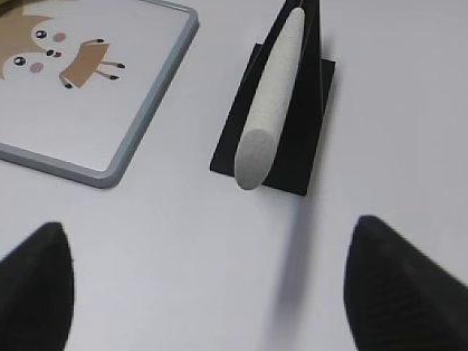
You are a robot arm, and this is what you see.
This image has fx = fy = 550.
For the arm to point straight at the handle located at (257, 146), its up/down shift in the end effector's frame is 1.4 in down.
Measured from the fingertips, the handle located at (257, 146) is 5.9 in away.
